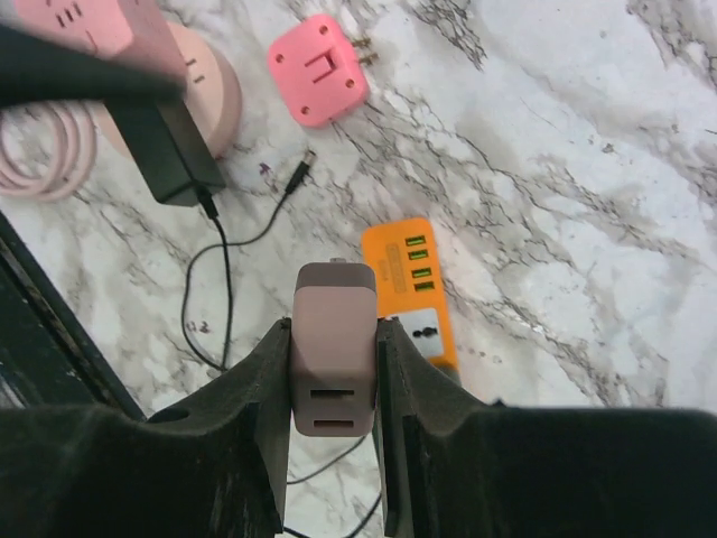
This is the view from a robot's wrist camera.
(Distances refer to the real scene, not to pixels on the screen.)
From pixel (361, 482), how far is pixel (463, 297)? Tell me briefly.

Straight line: 0.172 metres.

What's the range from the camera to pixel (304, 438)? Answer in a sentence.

The camera is 0.357 metres from pixel (304, 438).

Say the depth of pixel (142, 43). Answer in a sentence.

I'd say 0.253 metres.

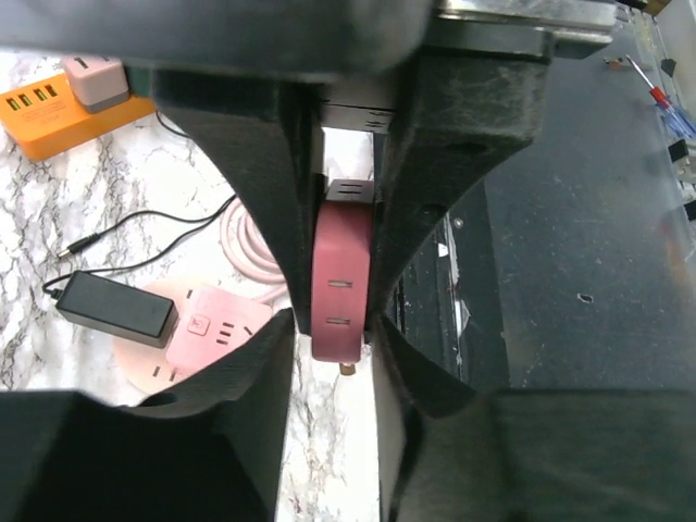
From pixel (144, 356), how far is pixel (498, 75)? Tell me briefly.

Straight line: 0.337 metres.

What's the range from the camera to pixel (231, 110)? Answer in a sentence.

The camera is 0.070 metres from pixel (231, 110).

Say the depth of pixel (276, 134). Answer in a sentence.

I'd say 0.077 metres.

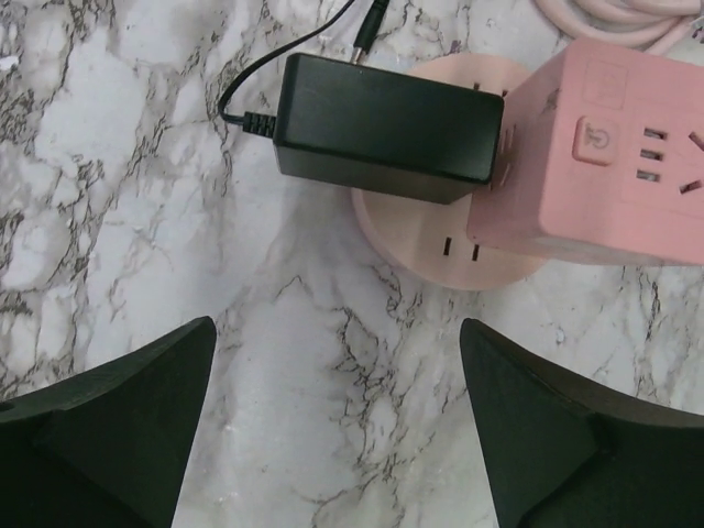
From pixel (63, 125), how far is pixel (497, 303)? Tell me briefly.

Straight line: 0.220 metres.

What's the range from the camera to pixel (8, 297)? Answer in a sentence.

The camera is 0.193 metres from pixel (8, 297).

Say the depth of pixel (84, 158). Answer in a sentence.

I'd say 0.194 metres.

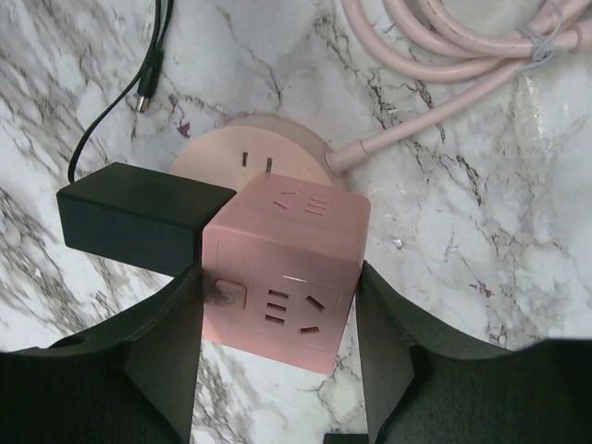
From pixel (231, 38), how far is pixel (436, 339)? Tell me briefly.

Straight line: 0.174 metres.

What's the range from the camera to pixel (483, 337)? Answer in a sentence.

The camera is 0.229 metres from pixel (483, 337).

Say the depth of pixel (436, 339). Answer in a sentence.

I'd say 0.072 metres.

